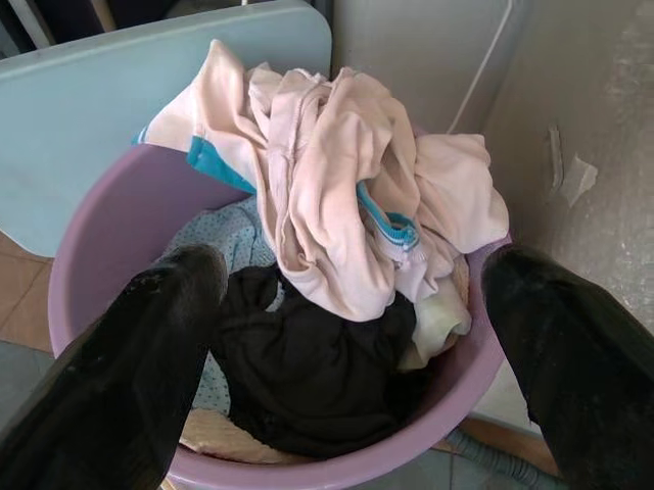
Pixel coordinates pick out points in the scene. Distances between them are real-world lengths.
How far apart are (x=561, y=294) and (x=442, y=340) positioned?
0.24 meters

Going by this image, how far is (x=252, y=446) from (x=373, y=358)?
0.338 feet

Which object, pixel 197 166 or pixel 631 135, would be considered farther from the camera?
pixel 197 166

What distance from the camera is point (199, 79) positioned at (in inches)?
12.94

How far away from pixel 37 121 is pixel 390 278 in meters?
0.30

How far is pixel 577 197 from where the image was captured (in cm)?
31.1

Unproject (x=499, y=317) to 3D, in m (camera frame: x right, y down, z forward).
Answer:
(0.038, 0.017, 0.094)

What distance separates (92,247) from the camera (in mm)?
299

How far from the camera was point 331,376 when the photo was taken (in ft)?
0.93

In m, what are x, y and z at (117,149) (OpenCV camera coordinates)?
(-0.193, -0.086, 0.371)

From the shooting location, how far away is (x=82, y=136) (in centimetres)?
35.1

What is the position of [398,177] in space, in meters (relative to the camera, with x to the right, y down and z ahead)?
(0.051, -0.051, 0.312)

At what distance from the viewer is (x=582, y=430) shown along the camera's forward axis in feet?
0.22

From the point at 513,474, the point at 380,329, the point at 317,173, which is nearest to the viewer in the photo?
the point at 317,173

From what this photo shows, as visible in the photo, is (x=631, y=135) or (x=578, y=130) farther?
(x=578, y=130)

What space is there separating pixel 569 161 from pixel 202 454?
1.087 feet

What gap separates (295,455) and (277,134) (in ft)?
0.70

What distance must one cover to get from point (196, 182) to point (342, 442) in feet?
0.85

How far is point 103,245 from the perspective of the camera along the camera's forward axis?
0.31m

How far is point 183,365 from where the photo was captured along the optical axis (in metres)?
0.08

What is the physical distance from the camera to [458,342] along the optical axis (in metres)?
0.31

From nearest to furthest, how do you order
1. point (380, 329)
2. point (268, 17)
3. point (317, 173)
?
1. point (317, 173)
2. point (380, 329)
3. point (268, 17)

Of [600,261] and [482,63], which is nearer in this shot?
[600,261]
